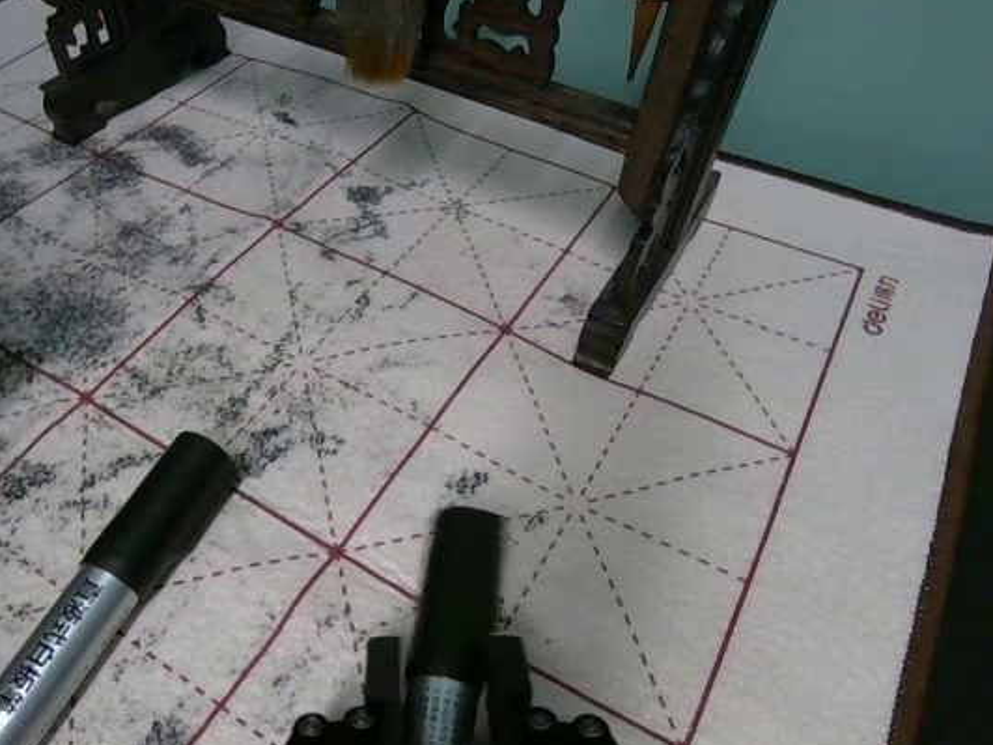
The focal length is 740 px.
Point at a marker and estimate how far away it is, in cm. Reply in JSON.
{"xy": [167, 512], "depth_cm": 19.5}
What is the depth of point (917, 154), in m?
0.293
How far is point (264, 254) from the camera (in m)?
0.277
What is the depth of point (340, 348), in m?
0.248
